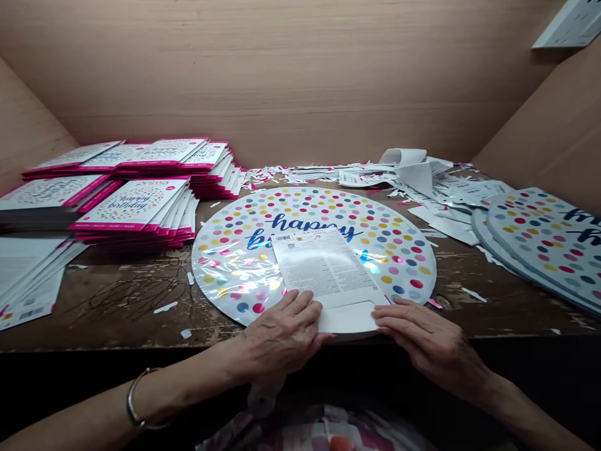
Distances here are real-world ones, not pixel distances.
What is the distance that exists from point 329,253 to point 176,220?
291mm

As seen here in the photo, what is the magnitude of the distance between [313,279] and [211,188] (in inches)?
14.18

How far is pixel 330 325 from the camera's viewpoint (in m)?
0.268

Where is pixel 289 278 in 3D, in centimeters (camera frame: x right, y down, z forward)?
(-1.8, 10.9, 31.7)

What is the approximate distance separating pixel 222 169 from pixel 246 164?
14.8 centimetres

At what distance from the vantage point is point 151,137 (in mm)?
543

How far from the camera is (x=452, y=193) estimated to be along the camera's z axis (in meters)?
0.549

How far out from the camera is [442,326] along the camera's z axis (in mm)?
233

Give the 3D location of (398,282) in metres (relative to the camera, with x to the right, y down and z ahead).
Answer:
(0.150, 0.117, 0.331)

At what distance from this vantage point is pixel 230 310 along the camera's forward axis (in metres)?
0.277

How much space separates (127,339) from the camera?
24.5 centimetres

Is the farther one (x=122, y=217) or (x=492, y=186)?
(x=492, y=186)

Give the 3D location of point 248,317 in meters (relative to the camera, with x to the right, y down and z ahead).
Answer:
(-0.071, 0.164, 0.271)

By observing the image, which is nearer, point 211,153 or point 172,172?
point 172,172

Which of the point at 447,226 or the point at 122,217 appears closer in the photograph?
the point at 122,217

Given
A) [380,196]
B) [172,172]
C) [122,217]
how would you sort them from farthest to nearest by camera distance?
1. [380,196]
2. [172,172]
3. [122,217]

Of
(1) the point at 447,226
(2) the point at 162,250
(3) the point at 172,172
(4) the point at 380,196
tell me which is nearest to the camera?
(2) the point at 162,250

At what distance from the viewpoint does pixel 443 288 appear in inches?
13.16

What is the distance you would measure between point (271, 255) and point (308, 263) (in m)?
0.068

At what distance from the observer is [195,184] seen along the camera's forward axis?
0.448m

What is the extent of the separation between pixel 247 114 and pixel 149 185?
0.341 metres

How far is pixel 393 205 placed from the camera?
1.660 feet

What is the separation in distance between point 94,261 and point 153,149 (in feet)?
1.126
